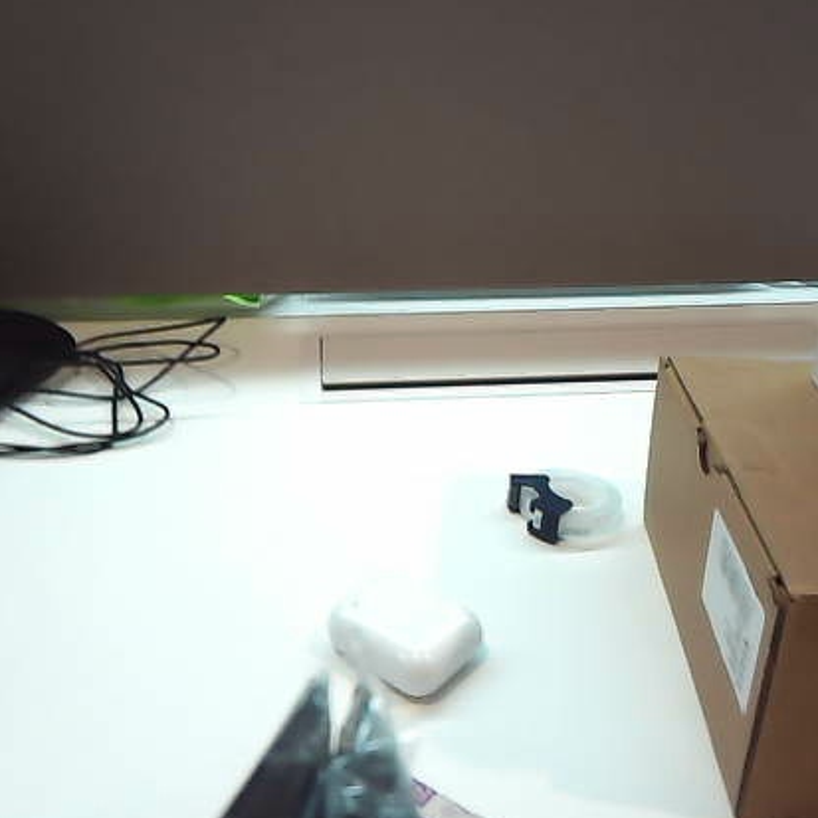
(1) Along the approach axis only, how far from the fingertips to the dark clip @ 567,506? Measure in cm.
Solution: Close to 27.5 cm.
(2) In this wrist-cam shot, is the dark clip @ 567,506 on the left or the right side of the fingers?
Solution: Easy: right.
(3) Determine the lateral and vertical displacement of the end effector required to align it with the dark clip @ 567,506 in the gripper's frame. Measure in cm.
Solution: You'd move 7.3 cm to the right and 18.8 cm down.
